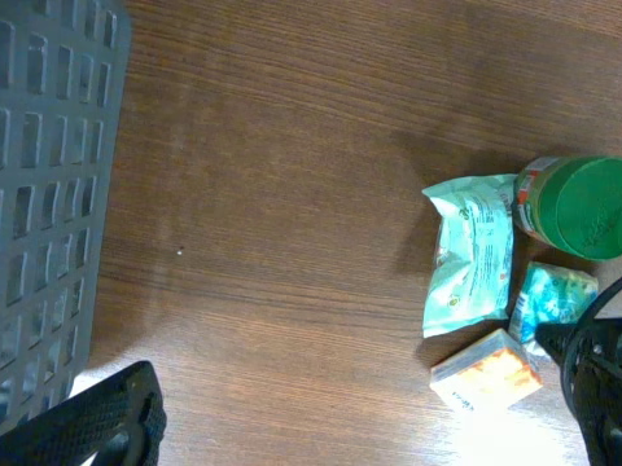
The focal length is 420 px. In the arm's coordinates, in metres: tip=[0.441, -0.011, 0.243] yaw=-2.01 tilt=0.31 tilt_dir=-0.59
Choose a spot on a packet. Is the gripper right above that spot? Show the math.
Packet: pixel (471, 199)
Going straight down, the gripper lands at: (354, 229)
Error right in the picture ≈ 0.081 m
Error up in the picture ≈ 0.028 m
Picture right, in the arm's axes = (cos(yaw), sin(yaw)) = (cos(-2.01), sin(-2.01)) = (-0.425, -0.905)
Picture up, in the arm's axes = (-sin(yaw), cos(yaw)) = (0.905, -0.425)
Move = error right × picture right + error up × picture up = 0.081 × (-0.425, -0.905) + 0.028 × (0.905, -0.425) = (-0.009, -0.085) m
Goal = tip + move = (0.441, -0.011) + (-0.009, -0.085) = (0.432, -0.096) m
Distance to move = √((-0.009)² + (-0.085)²) = 0.085 m
Lined up (within 0.02 m)? 0.085 ≥ 0.02, so no
